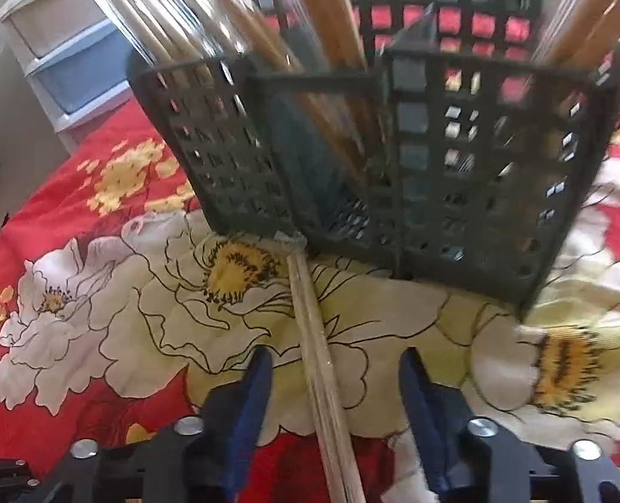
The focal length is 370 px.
1. Estimate the distance between the camera and the dark green perforated utensil caddy at (429, 162). Report lengths in cm.
10.4
2. What's the depth of the spot at pixel (191, 137) in this frame (cm)?
15.0
3. How far away does the spot at pixel (151, 356) sit from the point where this was shot (cm)?
15.6
4. What distance separates the spot at pixel (331, 251) from the dark green perforated utensil caddy at (429, 162) (cm)?
7.1
5. The spot at pixel (369, 393) — depth (cm)?
12.5
6. How far does the spot at pixel (404, 112) lie from the point of view of this shot (cm)?
9.4
